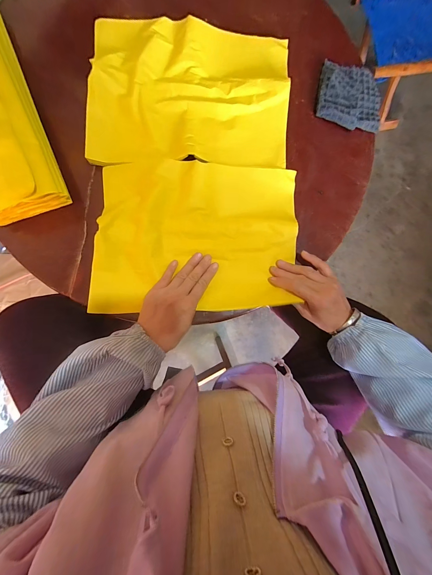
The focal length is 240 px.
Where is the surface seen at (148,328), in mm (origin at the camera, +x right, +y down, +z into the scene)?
(-96, 58, 337)

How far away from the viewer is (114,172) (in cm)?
39.9

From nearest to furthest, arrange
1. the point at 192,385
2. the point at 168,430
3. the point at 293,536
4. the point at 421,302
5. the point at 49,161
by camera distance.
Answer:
the point at 293,536, the point at 168,430, the point at 192,385, the point at 49,161, the point at 421,302

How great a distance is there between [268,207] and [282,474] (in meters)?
0.371

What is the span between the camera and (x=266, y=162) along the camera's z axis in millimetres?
431

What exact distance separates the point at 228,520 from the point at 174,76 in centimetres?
59.8

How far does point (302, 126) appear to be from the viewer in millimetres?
440

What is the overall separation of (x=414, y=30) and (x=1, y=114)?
1.087 metres

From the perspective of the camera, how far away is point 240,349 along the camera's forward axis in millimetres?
941

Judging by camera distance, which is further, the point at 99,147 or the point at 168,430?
the point at 99,147

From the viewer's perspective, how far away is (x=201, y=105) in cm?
41.6

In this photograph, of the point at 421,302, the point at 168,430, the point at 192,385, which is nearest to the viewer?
the point at 168,430

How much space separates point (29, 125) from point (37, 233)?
0.528ft

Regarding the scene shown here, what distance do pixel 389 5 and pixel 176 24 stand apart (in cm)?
77.2

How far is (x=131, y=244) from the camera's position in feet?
1.306

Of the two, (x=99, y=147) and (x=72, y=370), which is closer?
(x=72, y=370)

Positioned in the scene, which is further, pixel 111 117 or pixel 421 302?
pixel 421 302

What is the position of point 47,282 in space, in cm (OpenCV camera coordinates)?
(-28.6, -0.9, 40.2)

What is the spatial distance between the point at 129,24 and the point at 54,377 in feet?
1.899

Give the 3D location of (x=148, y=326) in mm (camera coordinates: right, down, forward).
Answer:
(-97, 55, 339)

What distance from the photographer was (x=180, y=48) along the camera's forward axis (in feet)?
1.362

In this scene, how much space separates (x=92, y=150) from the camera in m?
0.392

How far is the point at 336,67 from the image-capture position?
44.3 centimetres
